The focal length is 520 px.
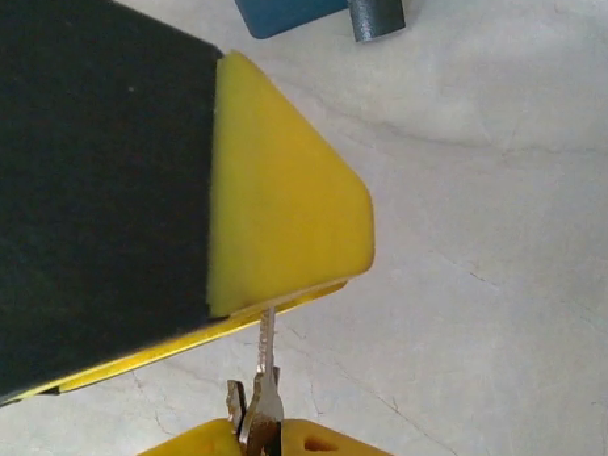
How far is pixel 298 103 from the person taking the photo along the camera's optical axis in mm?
344

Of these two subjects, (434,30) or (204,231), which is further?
(434,30)

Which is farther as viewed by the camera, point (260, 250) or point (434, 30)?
point (434, 30)

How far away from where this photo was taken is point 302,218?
0.239 feet

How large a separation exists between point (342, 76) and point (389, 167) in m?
0.07

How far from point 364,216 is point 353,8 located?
0.28 meters

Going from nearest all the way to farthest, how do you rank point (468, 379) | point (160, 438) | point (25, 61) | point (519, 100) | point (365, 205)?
point (25, 61)
point (365, 205)
point (468, 379)
point (160, 438)
point (519, 100)

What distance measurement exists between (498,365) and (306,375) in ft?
0.31

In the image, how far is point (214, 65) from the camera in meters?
0.07

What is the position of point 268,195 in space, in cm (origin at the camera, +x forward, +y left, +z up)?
(6.7, 0.5, 0.4)

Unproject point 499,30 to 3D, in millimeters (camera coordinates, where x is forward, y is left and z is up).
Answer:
(328, -117, 118)

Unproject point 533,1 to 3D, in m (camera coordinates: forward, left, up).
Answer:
(0.330, -0.137, 0.135)

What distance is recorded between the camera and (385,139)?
0.32 m

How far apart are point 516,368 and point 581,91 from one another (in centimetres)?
15.7

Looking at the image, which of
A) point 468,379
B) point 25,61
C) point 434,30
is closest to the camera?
point 25,61

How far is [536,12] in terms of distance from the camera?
1.072ft

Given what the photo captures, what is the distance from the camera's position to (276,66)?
360 millimetres

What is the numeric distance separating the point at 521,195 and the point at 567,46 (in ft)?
0.32

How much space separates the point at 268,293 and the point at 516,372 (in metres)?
0.23

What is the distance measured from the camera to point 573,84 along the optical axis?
0.30 metres

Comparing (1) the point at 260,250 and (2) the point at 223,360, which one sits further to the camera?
(2) the point at 223,360

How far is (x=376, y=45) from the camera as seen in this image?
0.35 metres

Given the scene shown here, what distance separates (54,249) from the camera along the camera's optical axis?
0.185 feet
